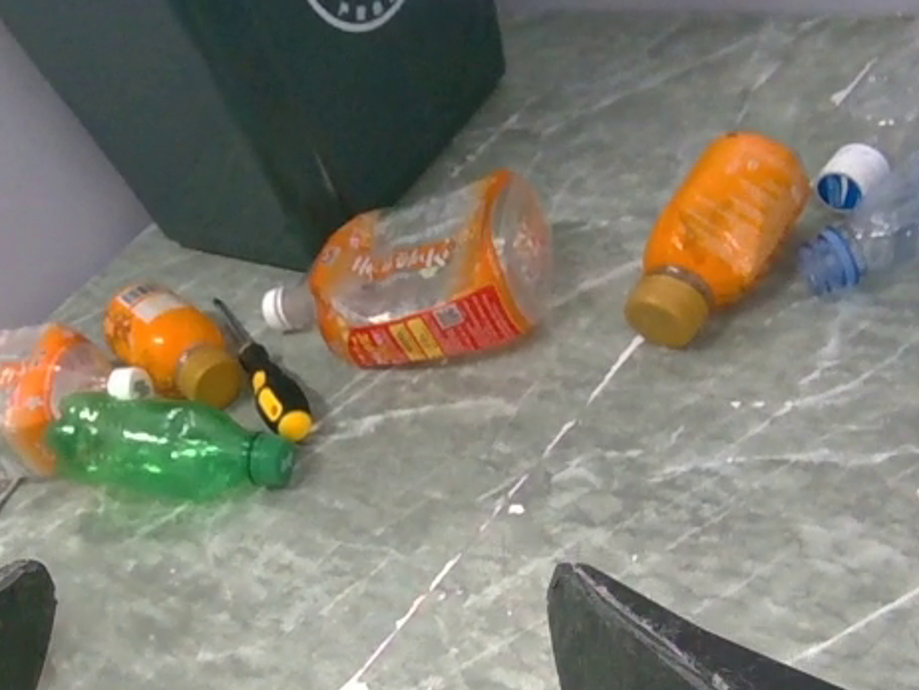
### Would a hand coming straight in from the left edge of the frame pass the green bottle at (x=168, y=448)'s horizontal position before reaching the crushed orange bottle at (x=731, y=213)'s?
Yes

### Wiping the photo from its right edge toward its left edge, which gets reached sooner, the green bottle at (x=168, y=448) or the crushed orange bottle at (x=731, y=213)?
The crushed orange bottle

